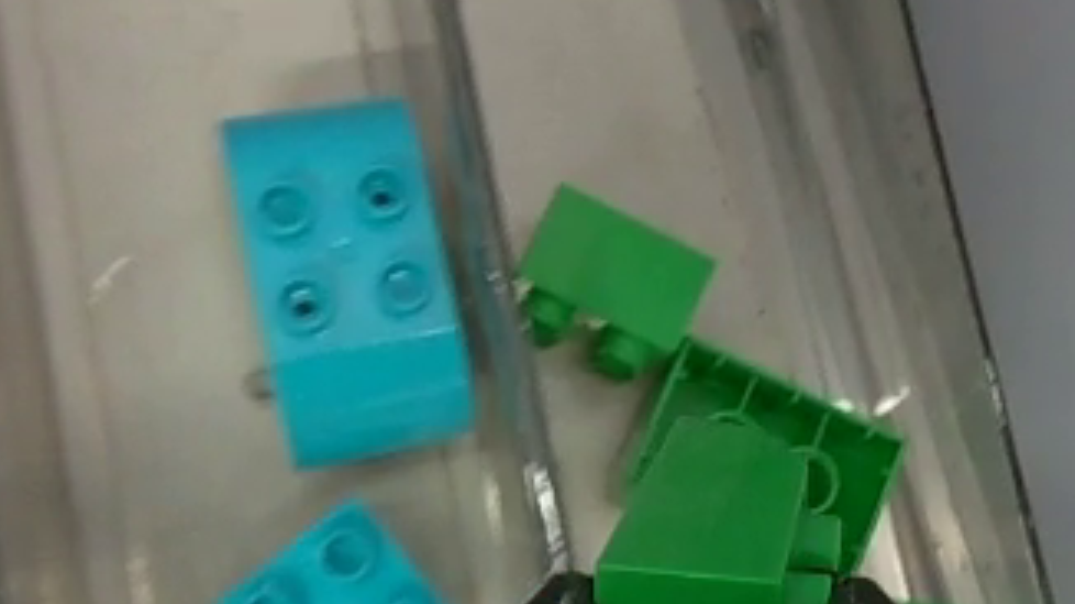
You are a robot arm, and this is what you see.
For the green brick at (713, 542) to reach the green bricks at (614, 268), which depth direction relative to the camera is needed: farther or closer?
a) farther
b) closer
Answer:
a
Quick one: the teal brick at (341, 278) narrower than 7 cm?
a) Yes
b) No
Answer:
a
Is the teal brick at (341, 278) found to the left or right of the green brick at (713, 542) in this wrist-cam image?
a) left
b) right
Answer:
a
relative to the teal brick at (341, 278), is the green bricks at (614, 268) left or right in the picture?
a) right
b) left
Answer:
a
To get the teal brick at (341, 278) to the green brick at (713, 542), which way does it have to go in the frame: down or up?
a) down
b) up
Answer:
a
